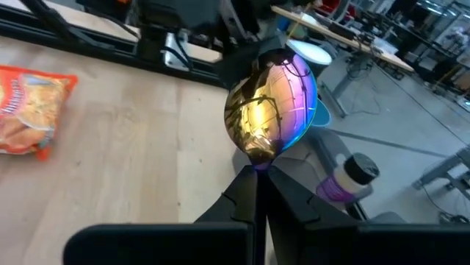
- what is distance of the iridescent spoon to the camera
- Roughly 106 mm
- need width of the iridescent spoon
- Roughly 51 mm
